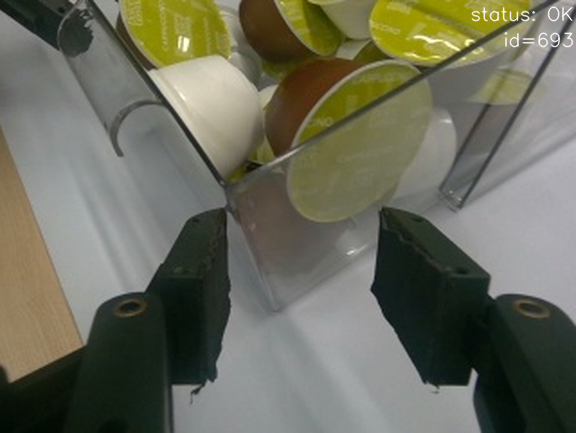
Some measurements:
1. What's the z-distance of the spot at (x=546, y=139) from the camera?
About 0.215 m.
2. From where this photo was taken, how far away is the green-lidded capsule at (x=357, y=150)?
Looks like 0.112 m.
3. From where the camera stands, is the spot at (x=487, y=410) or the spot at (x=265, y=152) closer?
The spot at (x=487, y=410) is nearer the lens.
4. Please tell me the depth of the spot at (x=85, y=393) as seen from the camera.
About 0.049 m.
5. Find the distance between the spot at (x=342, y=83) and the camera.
About 0.111 m from the camera.
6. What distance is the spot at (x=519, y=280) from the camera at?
I'd say 0.176 m.
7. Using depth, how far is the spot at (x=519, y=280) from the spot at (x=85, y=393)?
About 0.180 m.
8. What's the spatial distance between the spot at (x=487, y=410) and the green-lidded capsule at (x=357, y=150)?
0.070 m or so.
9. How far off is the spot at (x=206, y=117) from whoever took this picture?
Looks like 0.124 m.
